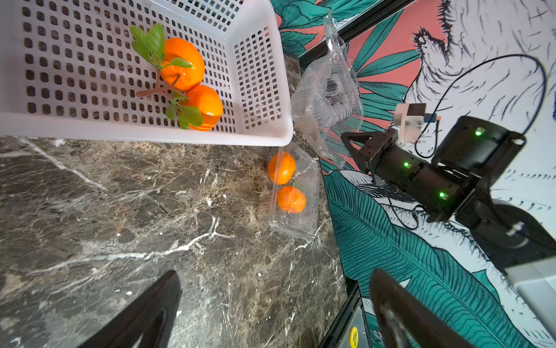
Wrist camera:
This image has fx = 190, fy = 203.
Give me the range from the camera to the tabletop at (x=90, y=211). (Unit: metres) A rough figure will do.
0.21m
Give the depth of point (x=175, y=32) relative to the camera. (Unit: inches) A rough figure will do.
12in
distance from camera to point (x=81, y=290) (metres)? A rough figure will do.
0.20m
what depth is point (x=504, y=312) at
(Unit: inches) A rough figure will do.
17in
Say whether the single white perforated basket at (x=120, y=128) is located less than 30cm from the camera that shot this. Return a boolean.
true
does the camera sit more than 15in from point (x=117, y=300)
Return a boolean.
false
